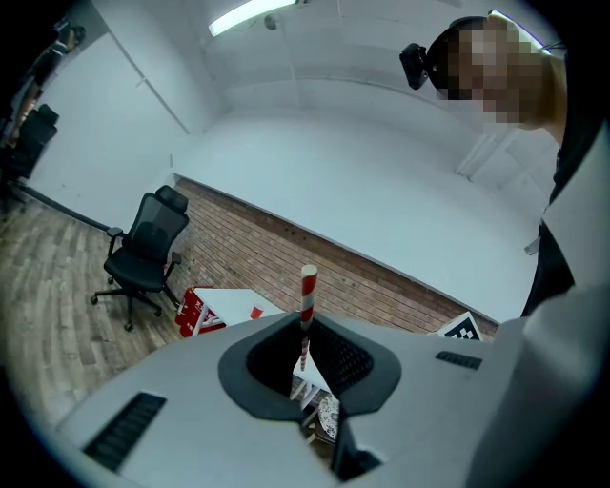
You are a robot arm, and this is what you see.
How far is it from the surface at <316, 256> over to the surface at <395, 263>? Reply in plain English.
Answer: They're about 2.1 feet apart.
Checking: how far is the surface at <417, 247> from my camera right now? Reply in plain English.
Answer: About 3.2 feet.
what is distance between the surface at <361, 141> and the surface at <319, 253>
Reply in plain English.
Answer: About 4.3 feet, straight-line.
